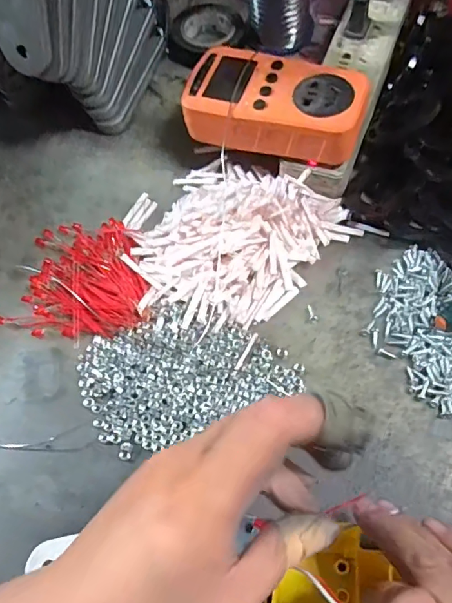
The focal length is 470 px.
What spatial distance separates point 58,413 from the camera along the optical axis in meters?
0.32

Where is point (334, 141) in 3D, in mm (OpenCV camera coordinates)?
(76, -108, 335)

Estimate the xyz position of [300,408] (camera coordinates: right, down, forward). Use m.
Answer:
(0.026, 0.037, 0.158)

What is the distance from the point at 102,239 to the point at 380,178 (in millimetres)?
219

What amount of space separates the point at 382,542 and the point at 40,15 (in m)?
0.37

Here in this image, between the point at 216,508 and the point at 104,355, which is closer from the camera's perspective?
the point at 216,508

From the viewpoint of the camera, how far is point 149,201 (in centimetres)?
39.3

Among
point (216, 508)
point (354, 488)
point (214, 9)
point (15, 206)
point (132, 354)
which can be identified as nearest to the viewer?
point (216, 508)

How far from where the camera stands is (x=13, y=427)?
1.042 feet

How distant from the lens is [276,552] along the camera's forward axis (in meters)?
0.17

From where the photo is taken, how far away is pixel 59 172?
423 mm

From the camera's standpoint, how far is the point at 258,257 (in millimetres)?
348

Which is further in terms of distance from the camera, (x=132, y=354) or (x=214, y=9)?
(x=214, y=9)

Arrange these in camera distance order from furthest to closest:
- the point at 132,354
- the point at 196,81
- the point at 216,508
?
the point at 196,81
the point at 132,354
the point at 216,508

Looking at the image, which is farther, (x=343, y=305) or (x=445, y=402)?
(x=343, y=305)

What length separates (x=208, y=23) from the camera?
0.48 m

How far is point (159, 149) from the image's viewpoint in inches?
16.78

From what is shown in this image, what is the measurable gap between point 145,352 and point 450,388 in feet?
0.68

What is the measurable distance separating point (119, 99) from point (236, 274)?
0.638 ft

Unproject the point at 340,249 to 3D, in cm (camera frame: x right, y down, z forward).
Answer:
(8.8, -3.9, 36.2)

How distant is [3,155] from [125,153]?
0.10 m

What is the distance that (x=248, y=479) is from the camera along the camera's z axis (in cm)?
15.0

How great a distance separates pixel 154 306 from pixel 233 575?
0.21 m
